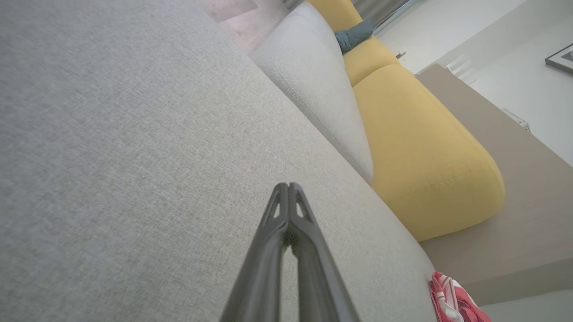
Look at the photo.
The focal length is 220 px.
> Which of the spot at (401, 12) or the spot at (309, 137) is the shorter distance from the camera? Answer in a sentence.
The spot at (309, 137) is the nearer one.
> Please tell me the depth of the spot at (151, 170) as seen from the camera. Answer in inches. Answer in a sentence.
That's 6 in.
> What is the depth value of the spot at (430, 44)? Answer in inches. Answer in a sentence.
Its depth is about 72 in.
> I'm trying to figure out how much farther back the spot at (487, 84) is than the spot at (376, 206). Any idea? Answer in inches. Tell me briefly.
40 in behind.
